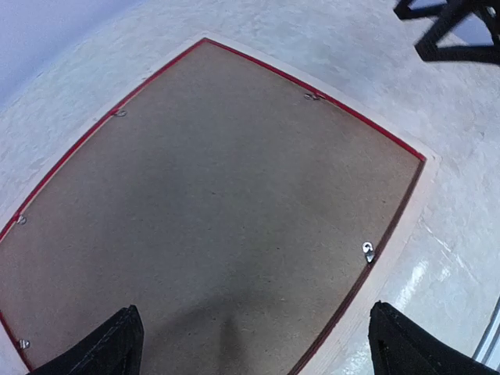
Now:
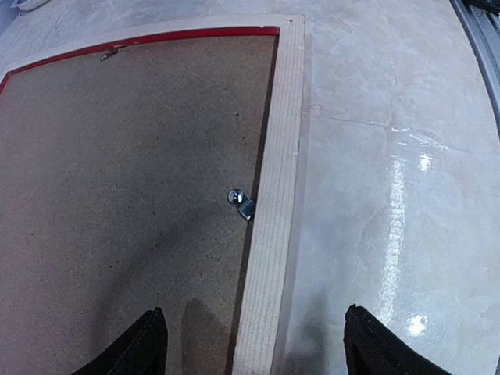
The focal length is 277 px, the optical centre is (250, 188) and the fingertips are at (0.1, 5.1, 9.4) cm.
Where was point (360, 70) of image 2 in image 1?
[451, 207]
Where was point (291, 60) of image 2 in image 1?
[424, 186]
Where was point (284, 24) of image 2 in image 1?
[430, 158]
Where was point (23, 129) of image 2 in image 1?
[221, 105]
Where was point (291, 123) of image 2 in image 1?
[410, 225]
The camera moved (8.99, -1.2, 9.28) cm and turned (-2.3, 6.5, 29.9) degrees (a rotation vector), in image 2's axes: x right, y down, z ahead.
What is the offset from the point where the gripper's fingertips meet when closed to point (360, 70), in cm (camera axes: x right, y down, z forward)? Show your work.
Match in image 1: (451, 207)
Lens distortion: too large to triangulate
Depth ≈ 15.8 cm
Right of the camera ≈ 7.1 cm
Down from the camera ≈ -7.6 cm
From the fingertips = (right, down, depth) - fingertips = (7.1, -7.6, 15.8) - (0.1, 5.1, 9.4) = (7.0, -12.7, 6.4) cm
If I closed now, would that point be between the fingertips? no
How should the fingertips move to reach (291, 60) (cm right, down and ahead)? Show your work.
Match in image 1: (424, 186)
Lens distortion: too large to triangulate
Depth ≈ 14.7 cm
Right of the camera ≈ 2.3 cm
Down from the camera ≈ -7.4 cm
From the fingertips = (right, down, depth) - fingertips = (2.3, -7.4, 14.7) - (0.1, 5.1, 9.4) = (2.2, -12.5, 5.3) cm
If I closed now, would that point be between the fingertips? no
